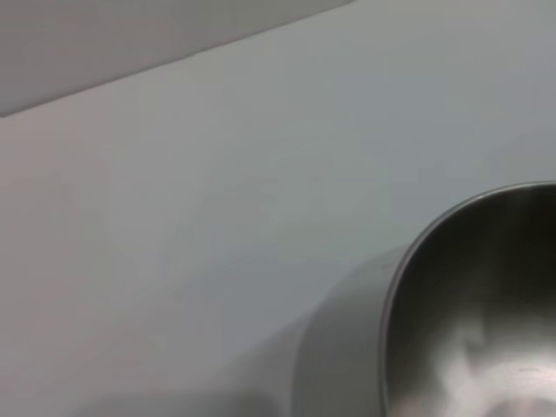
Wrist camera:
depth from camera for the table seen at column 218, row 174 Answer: 39.3cm
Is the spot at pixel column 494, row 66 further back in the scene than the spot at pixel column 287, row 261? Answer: yes
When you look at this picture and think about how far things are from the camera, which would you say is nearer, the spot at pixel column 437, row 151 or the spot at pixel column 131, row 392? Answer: the spot at pixel column 131, row 392
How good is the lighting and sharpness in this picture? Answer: The lighting is rather dim and the picture looks a little soft, with gentle shadows on the pale surface.
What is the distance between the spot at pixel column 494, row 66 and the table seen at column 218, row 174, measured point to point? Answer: 26.6cm
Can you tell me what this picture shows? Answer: It shows part of a shiny metal bowl at the lower right, resting on a plain, pale surface whose edge runs across the upper left.
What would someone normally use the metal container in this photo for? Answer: A metal bowl like this is normally used for holding or mixing food.
